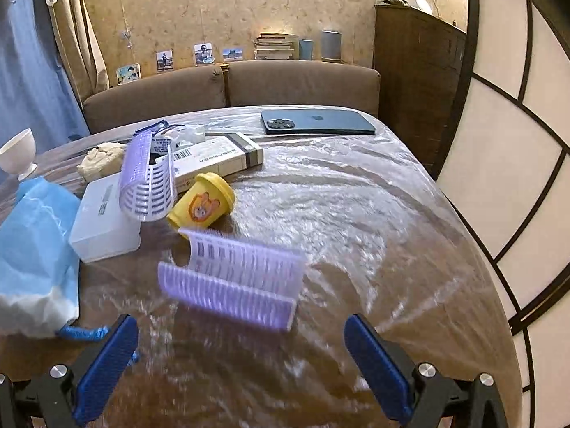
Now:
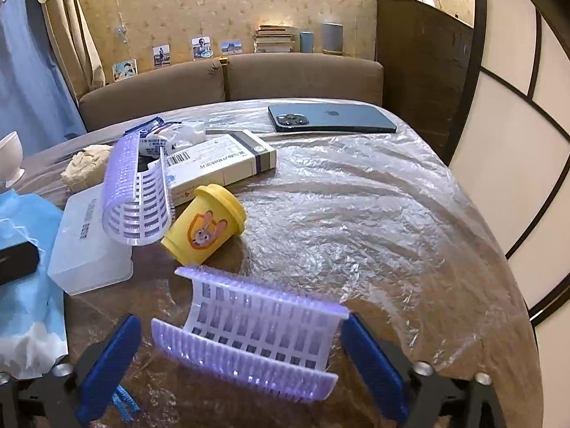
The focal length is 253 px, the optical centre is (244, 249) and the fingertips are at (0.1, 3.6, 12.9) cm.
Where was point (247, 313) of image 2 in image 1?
[233, 268]
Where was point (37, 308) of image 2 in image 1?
[57, 274]
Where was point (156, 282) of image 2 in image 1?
[159, 251]
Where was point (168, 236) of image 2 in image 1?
[172, 211]
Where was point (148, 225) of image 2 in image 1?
[155, 206]
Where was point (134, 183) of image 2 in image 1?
[145, 173]
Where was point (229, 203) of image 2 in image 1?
[222, 187]
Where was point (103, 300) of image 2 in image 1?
[114, 265]
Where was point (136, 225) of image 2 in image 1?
[146, 206]
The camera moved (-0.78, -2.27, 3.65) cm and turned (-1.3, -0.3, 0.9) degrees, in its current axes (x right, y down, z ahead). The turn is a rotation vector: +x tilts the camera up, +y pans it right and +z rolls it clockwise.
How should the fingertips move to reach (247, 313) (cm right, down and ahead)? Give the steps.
Same point in image 1: (233, 268)
Lens distortion: small
Corrected for the turn = (233, 268) rotated by (1.3, 0.3, -0.9) degrees = (235, 262)
Shift in y = 262 - 313 = -51 px
Pixels from centre = 262 - 249 = 13 px
Depth = (focal length · move down - pixels from centre · move ahead) / shift = (253 · (-2.27) - 13 · 3.65) / (-51) = (-574.31 - 47.45) / (-51) = -621.76 / (-51) = 12.2 cm
Right of the camera = (x - centre x) · depth / focal length = (247 - 244) · 12.2 / 253 = 0.1 cm
Down from the camera = (y - centre y) · depth / focal length = (313 - 249) · 12.2 / 253 = 3.1 cm
From the fingertips = (right, down, depth) - fingertips = (0.1, 3.1, 12.2) - (0.1, 3.6, 12.9) = (0.0, -0.5, -0.7) cm
Would the fingertips close on that exact spot? yes
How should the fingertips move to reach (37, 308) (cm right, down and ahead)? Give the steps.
Same point in image 1: (57, 274)
Lens distortion: too large to triangulate
Depth ≈ 11.1 cm
Right of the camera ≈ -12.5 cm
Down from the camera ≈ 3.6 cm
From the fingertips = (right, down, depth) - fingertips = (-12.5, 3.6, 11.1) - (0.1, 3.6, 12.9) = (-12.6, 0.0, -1.8) cm
Would the fingertips close on that exact spot? no
